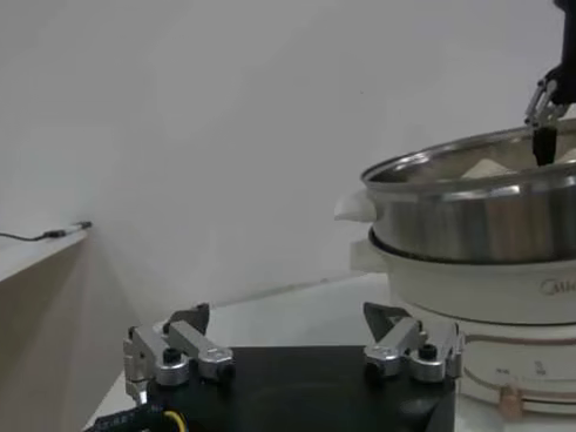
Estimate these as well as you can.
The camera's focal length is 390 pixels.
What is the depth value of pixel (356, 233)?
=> 0.727 m
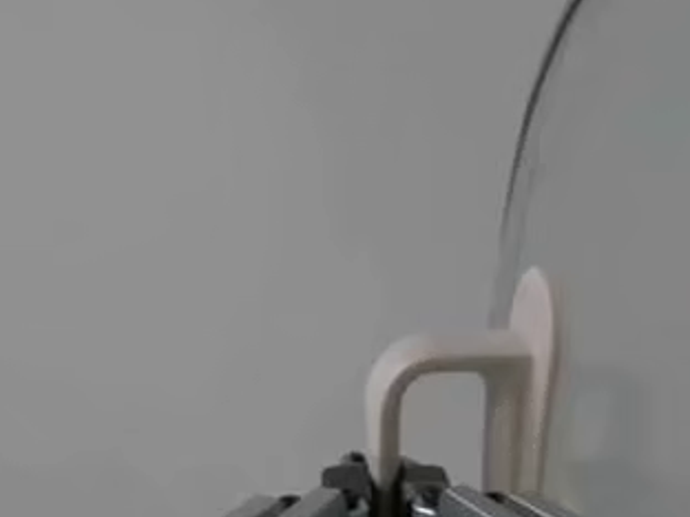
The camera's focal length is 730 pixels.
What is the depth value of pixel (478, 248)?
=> 0.579 m
